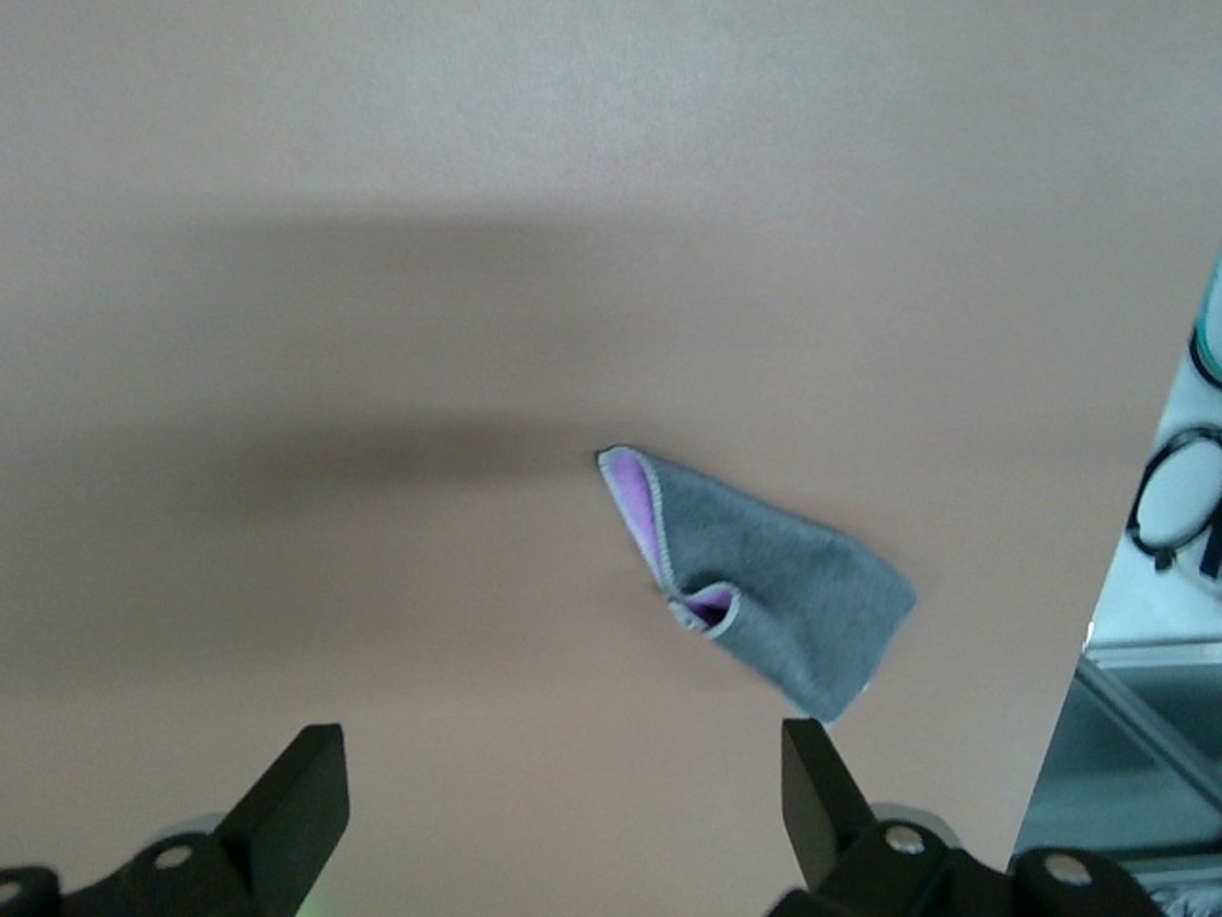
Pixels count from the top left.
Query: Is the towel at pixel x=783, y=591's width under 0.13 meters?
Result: Yes
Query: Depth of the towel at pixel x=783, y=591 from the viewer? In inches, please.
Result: ~17.9 inches
